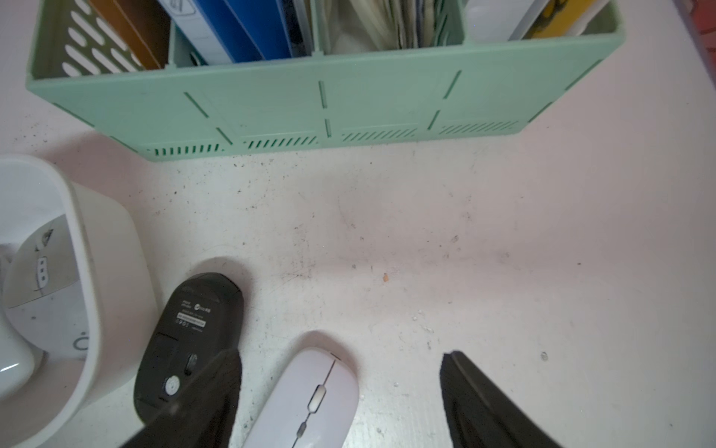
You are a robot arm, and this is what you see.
If a robot asked for the rightmost of the black mouse near (x=197, y=329) and the white mouse near (x=307, y=416) picked the black mouse near (x=197, y=329), did it make a mistake?
1) yes
2) no
1)
Splitting the picture with one vertical line so the white mouse near (x=307, y=416) and the black mouse near (x=197, y=329) land on different sides, which side gets the white mouse near (x=307, y=416): right or left?
1) left
2) right
2)
